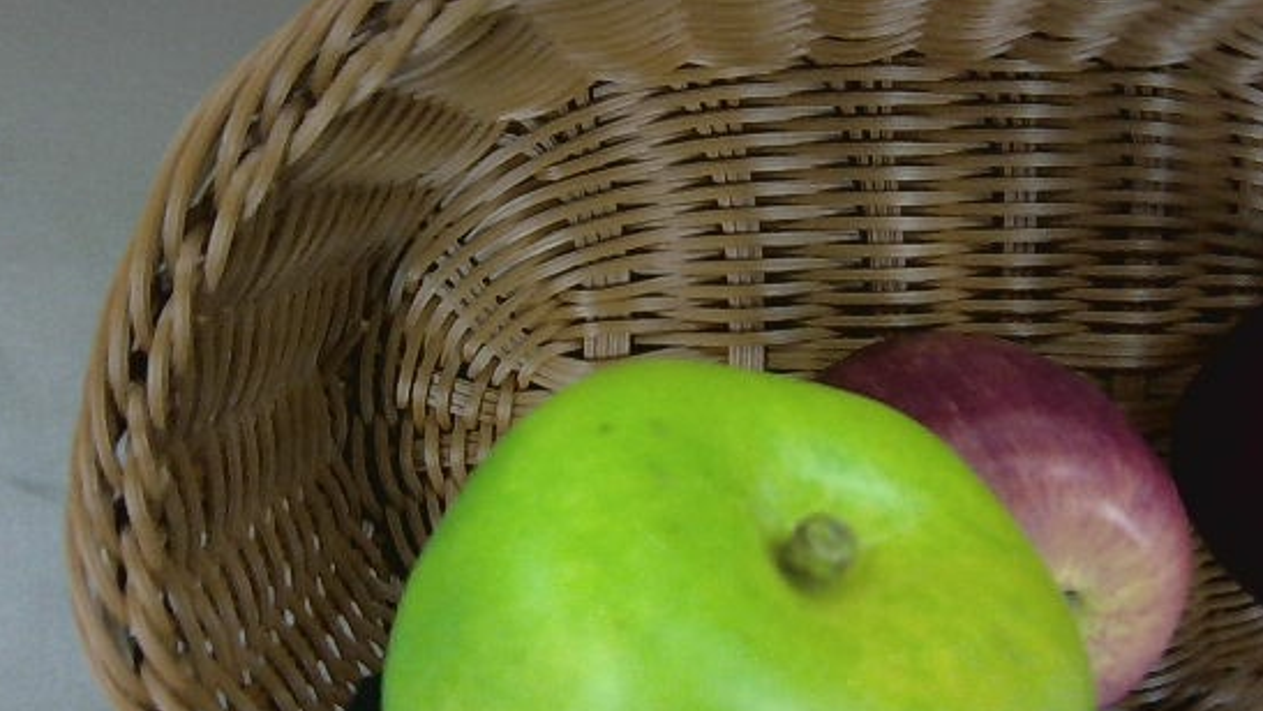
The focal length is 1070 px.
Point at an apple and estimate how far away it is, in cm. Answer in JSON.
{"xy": [723, 615], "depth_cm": 10.2}
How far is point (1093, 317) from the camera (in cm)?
26.0
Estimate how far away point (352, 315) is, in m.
0.24
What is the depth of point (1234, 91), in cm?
25.4
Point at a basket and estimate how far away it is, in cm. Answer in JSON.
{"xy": [770, 100], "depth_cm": 24.3}
